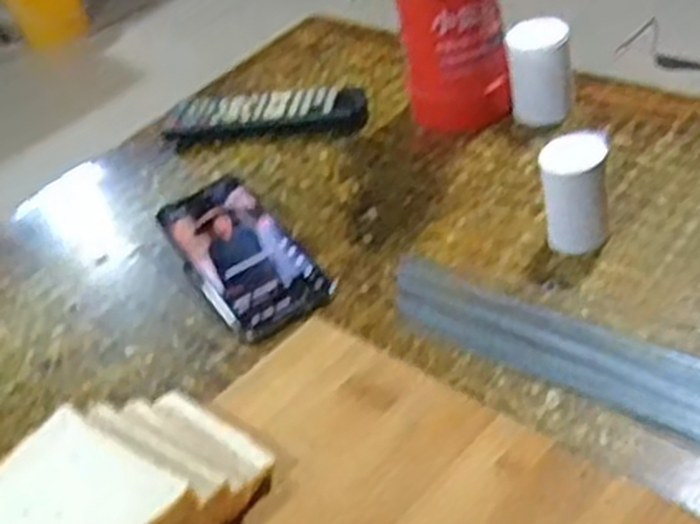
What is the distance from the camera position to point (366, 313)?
2.153 ft

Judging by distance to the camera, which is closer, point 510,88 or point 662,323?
point 662,323

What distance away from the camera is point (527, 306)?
626 mm

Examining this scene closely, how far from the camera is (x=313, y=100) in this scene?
844 mm

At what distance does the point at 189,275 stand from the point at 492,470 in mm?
316

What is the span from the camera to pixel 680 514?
0.465 meters

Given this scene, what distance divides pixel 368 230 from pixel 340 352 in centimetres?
14.4

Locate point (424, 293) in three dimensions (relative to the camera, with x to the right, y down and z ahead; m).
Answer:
(0.052, 0.022, 0.663)

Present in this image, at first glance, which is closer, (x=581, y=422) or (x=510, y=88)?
(x=581, y=422)

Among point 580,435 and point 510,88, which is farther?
point 510,88

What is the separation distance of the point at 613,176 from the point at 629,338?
0.165 metres

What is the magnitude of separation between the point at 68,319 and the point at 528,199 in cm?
35.5

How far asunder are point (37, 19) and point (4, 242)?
174.4 cm

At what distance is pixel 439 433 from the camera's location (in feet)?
1.766

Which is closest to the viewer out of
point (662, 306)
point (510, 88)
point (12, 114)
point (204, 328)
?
point (662, 306)

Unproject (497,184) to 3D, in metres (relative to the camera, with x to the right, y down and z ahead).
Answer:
(0.116, -0.061, 0.739)

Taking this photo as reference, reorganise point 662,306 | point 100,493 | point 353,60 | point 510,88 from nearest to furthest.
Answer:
point 100,493 → point 662,306 → point 510,88 → point 353,60

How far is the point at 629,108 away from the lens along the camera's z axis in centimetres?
76.7

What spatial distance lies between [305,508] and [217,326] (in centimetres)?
19.5

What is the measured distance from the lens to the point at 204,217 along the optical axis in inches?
29.14

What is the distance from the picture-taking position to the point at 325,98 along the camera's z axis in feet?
2.757

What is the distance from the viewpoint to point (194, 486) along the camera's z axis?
1.610 ft

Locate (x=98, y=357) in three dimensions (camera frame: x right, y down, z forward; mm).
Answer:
(-176, 69, 689)
